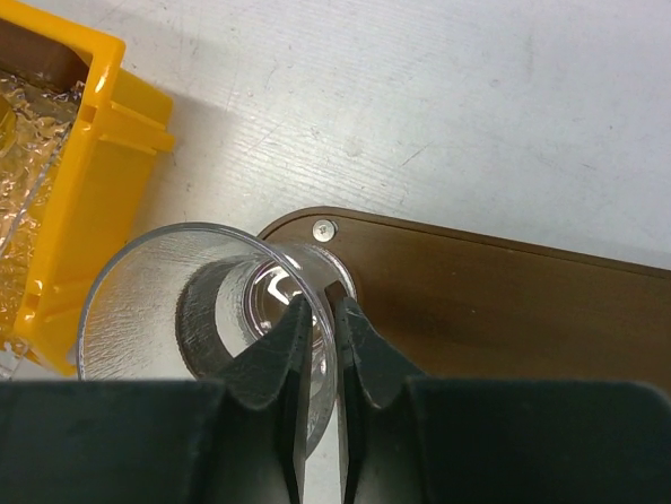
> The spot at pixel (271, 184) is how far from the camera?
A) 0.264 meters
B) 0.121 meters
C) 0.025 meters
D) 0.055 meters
A
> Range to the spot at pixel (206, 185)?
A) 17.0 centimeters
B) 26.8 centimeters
B
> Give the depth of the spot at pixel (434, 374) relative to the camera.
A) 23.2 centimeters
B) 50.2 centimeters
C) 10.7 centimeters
A
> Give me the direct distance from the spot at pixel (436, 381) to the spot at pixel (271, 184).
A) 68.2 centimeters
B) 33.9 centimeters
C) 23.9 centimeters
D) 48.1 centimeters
C
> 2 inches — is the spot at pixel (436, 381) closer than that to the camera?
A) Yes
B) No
A
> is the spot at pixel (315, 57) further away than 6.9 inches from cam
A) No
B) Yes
B
